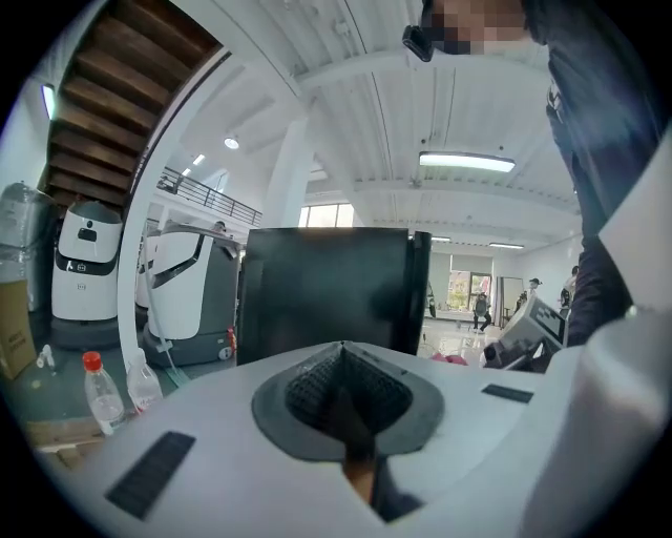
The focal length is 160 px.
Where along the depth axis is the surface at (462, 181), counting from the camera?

1993 mm.

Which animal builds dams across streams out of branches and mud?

Beavers build dams out of branches and mud.

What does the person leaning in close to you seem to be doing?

Working on or checking a machine

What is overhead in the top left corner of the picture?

A wooden staircase

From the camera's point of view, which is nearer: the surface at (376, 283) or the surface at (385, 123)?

The surface at (376, 283).

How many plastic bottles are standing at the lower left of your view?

There are two plastic bottles.

